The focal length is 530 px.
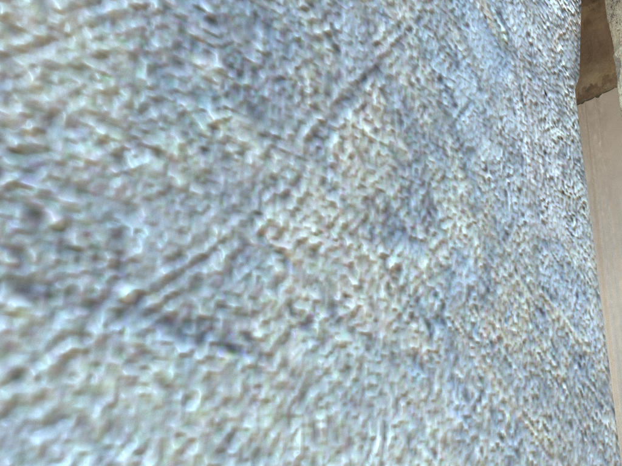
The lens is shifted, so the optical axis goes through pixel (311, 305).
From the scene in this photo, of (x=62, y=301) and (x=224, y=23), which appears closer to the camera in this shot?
(x=62, y=301)

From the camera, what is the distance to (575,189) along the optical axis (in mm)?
556

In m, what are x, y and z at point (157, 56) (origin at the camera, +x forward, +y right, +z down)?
(0.26, -0.08, -0.12)

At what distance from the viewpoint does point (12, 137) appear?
21cm

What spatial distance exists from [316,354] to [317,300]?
0.03m

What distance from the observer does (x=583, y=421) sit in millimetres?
477

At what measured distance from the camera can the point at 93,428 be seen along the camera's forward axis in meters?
0.21

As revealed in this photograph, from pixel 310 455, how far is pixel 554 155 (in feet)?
1.39

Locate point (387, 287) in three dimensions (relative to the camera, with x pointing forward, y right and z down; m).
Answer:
(0.34, 0.05, -0.01)

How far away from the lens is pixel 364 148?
349 millimetres

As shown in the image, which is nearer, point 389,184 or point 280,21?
point 280,21

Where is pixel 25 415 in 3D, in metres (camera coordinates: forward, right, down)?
(0.20, -0.11, 0.04)

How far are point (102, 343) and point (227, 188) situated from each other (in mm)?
102

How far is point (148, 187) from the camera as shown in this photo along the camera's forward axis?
0.25 m

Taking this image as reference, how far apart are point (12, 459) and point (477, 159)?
39cm

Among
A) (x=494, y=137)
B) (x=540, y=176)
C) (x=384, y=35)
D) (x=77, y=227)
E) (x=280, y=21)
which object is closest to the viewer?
(x=77, y=227)

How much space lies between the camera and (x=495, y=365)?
402 mm

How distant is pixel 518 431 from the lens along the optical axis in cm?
41

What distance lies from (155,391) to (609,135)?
1367 centimetres

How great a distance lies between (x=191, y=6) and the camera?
11.0 inches

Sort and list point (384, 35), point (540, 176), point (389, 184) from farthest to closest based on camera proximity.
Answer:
point (540, 176)
point (384, 35)
point (389, 184)

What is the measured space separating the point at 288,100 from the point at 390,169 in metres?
0.09
